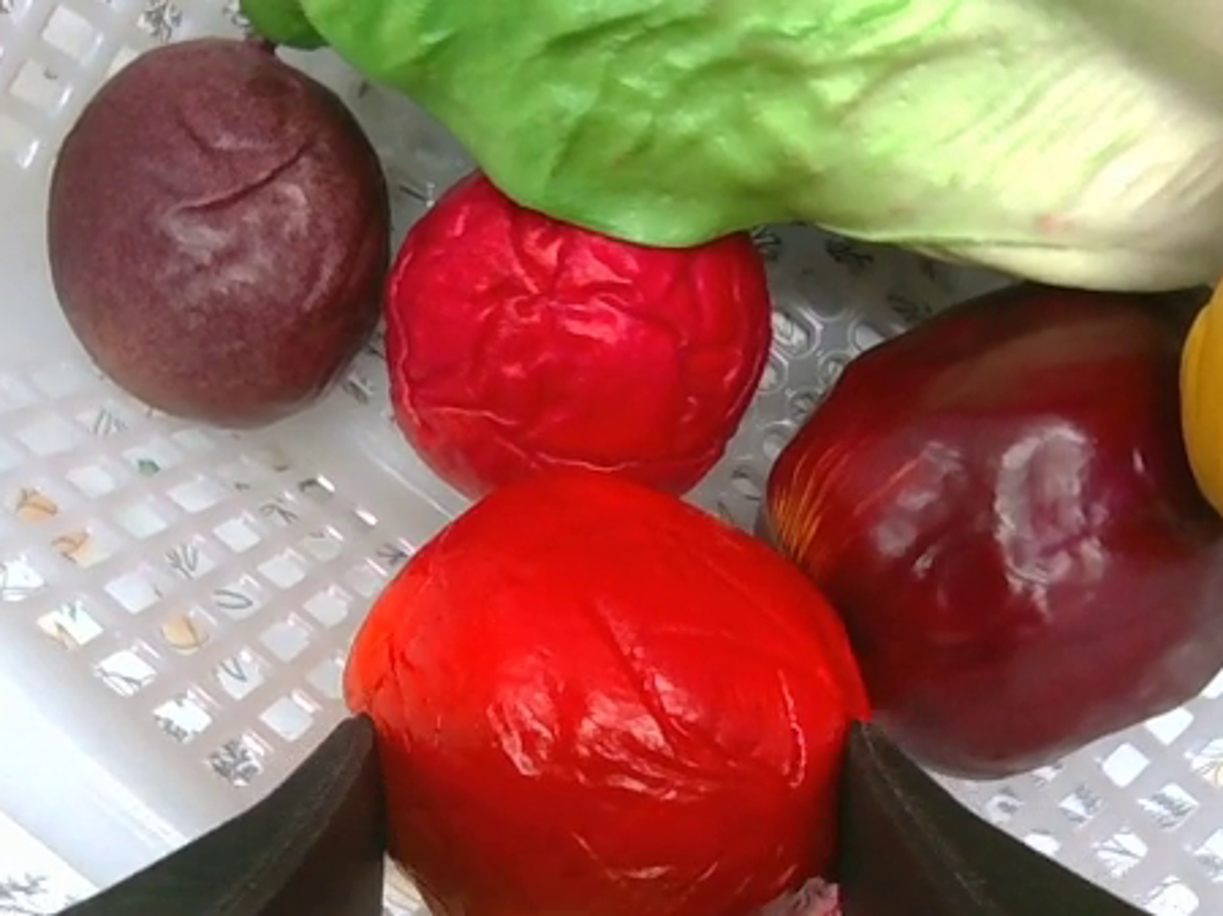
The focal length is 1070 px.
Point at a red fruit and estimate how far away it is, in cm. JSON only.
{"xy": [610, 683], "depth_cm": 11.7}
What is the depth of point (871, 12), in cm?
13.1
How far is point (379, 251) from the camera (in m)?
0.18
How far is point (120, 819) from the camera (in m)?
0.14
